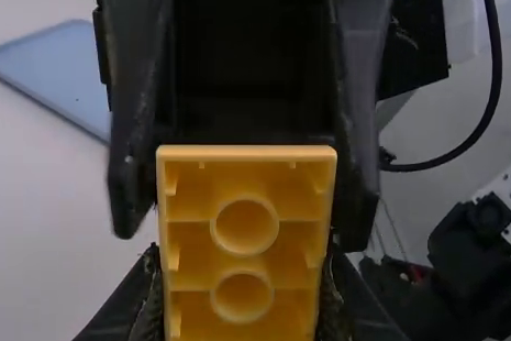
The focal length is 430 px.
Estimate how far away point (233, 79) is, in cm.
14.5
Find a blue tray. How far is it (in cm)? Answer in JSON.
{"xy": [52, 64], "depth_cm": 56.7}
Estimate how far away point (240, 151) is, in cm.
7.6
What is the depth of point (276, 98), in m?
0.148
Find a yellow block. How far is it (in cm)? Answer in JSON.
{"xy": [244, 210], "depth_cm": 7.9}
